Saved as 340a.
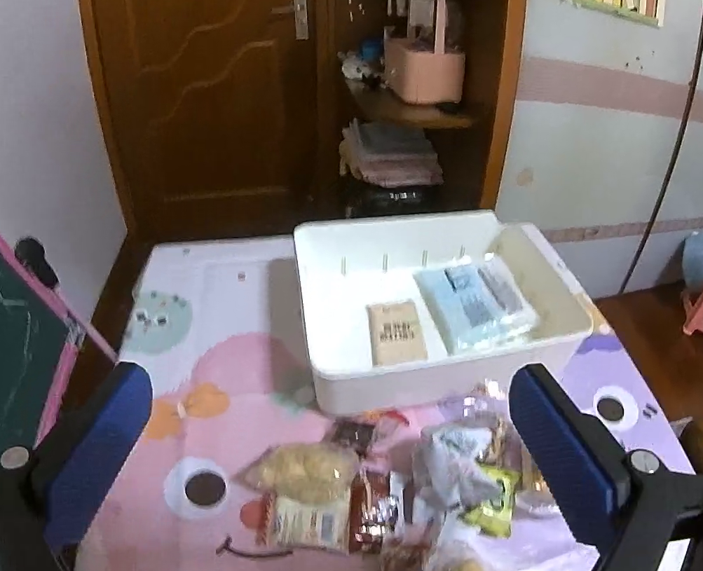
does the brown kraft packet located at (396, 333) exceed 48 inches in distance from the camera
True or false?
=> False.
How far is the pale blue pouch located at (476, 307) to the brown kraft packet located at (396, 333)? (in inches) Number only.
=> 4.3
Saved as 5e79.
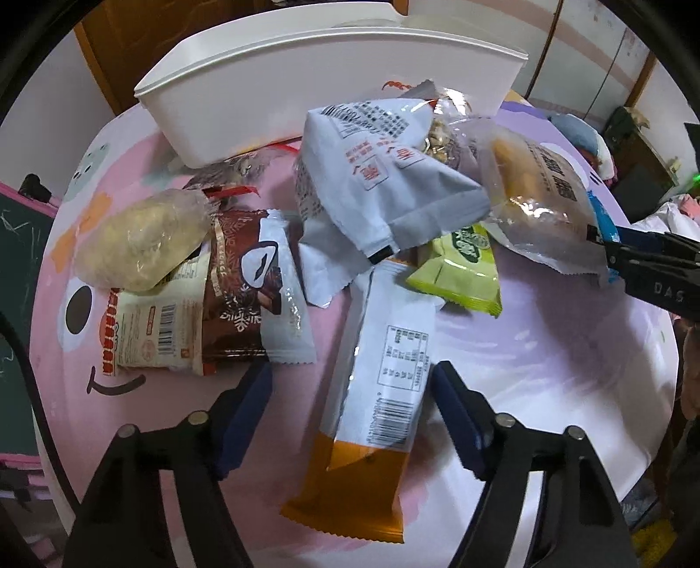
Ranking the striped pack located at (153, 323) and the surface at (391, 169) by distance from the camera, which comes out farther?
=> striped pack located at (153, 323)
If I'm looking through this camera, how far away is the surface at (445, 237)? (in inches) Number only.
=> 4.6
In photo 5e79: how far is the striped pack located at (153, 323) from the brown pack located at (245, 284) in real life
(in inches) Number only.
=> 2.3
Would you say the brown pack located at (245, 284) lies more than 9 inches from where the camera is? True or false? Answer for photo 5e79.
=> False.
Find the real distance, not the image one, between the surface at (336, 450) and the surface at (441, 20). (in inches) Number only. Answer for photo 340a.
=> 40.5
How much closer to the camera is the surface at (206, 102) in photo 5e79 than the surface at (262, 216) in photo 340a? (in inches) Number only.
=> 65.9
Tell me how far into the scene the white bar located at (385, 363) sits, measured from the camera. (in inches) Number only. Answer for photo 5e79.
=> 4.1
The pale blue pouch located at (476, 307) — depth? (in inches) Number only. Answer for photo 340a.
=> 21.1
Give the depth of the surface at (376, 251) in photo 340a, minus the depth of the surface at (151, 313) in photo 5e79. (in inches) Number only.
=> 19.1
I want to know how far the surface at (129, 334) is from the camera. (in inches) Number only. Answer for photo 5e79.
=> 4.4
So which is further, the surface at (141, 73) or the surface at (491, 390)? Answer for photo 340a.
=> surface at (141, 73)
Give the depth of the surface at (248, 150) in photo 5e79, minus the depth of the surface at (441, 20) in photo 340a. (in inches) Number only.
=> -30.3
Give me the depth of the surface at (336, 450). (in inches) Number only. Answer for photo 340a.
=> 14.4
